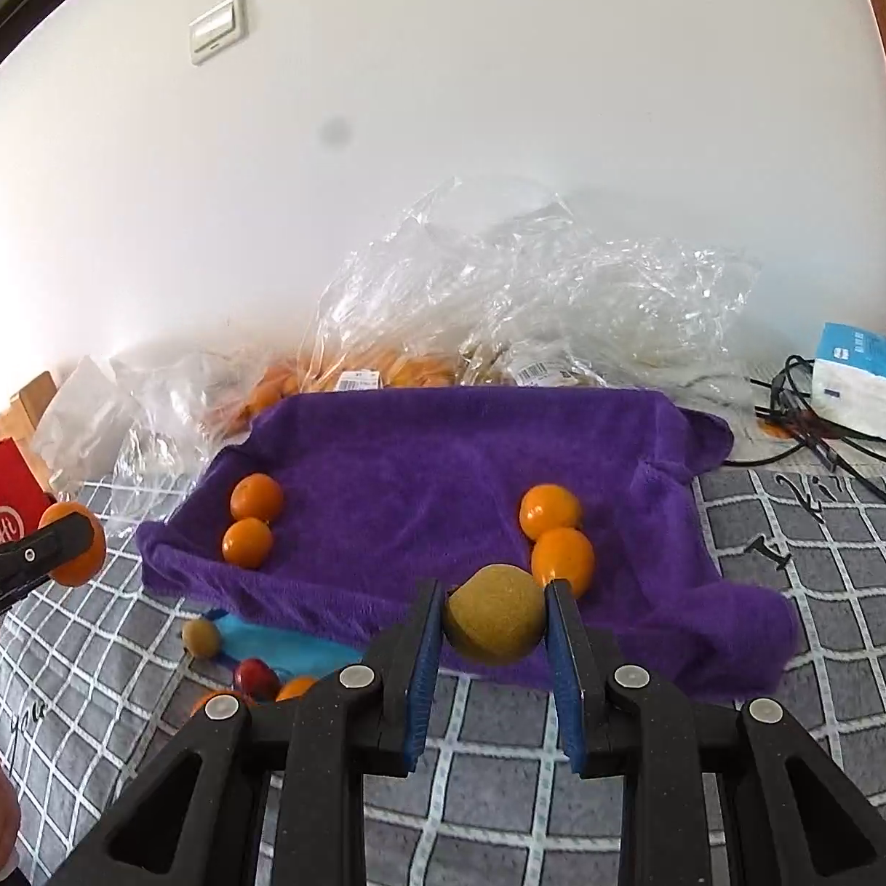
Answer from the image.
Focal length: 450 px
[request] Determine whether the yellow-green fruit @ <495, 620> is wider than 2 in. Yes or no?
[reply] no
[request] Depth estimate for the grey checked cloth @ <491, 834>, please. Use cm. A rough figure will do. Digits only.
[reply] 13
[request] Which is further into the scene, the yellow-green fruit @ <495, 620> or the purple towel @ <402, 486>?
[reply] purple towel
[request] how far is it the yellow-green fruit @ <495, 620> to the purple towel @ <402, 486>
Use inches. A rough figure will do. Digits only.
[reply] 9
